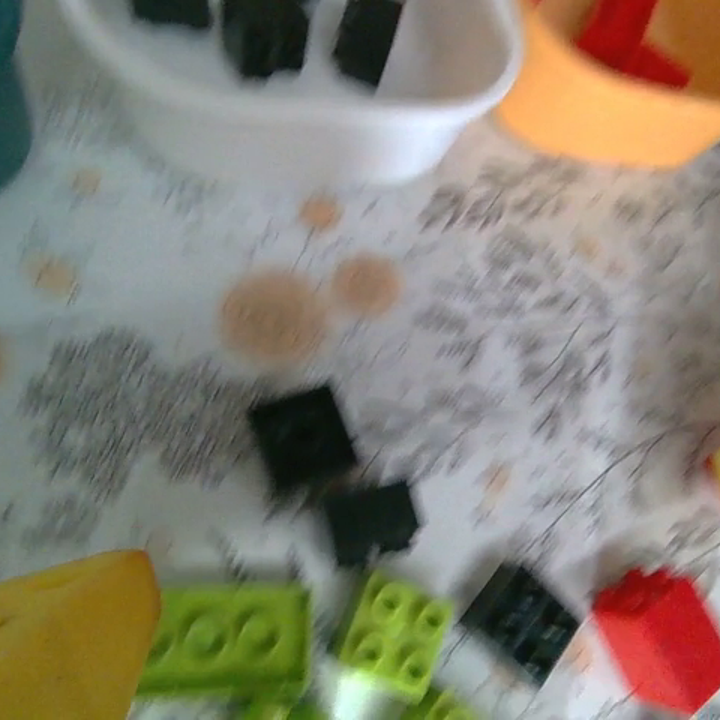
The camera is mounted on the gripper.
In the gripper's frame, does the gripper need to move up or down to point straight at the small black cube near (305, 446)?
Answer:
You'd move down.
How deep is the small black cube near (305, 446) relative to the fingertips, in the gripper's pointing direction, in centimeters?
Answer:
9.7 cm from the fingertips.
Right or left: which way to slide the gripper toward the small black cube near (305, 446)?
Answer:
Left, as far as I can tell.
